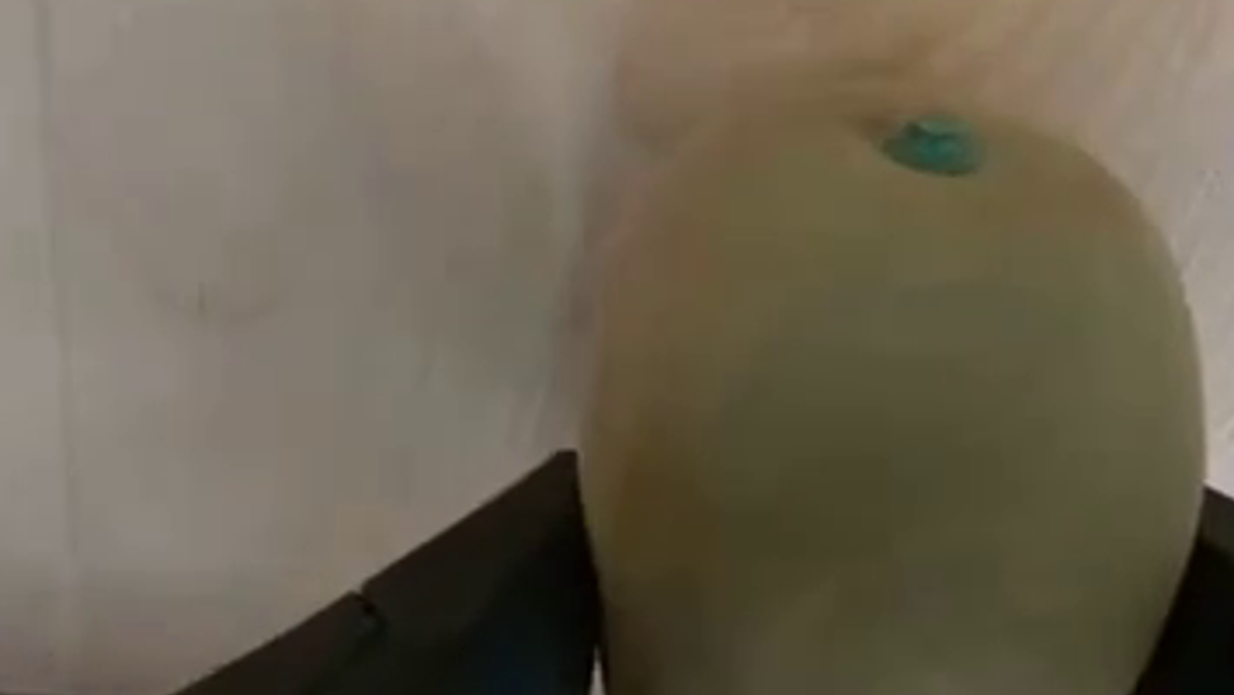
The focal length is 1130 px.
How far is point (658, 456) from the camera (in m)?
0.081
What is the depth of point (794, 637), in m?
0.081
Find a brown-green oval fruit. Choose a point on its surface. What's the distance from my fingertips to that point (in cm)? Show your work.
Where the fingertips would meet: at (837, 496), depth ≈ 10.9 cm
Brown-green oval fruit: at (898, 411), depth ≈ 7.6 cm
Forward = object depth - fingertip depth = 7.6 - 10.9 = -3.3 cm
Right of the fingertips ≈ 0.1 cm
Down from the fingertips ≈ -1.1 cm
Total distance = √(forward² + right² + down²) = √((-3.3)² + 0.1² + (-1.1)²) = 3.5 cm
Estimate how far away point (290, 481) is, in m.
0.122
